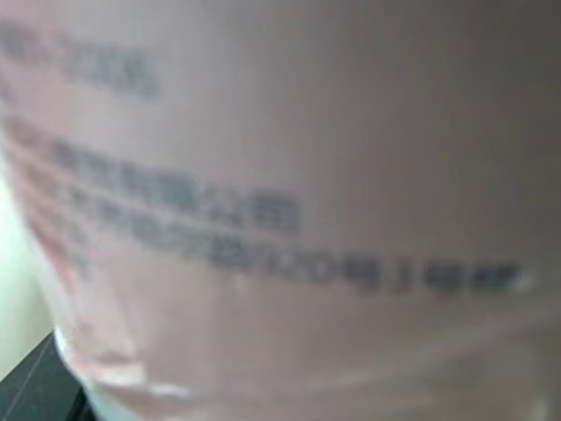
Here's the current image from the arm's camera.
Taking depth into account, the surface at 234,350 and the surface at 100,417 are 0.8 inches apart.
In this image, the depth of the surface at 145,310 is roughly 2.5 inches.
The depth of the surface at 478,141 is 1.9 inches.
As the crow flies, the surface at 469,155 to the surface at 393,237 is 0.4 inches.
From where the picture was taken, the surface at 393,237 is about 2.1 inches away.
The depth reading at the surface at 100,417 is 2.7 inches.
